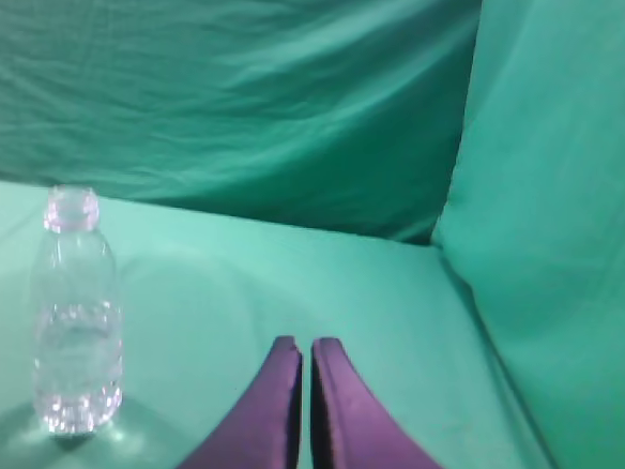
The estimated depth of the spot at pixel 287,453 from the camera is 76 mm.
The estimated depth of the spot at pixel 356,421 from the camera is 82 mm.
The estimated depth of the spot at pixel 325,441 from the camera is 85 mm.
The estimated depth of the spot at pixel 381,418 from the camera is 84 mm.
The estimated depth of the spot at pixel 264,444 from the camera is 75 mm.
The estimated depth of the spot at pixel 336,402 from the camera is 88 mm.
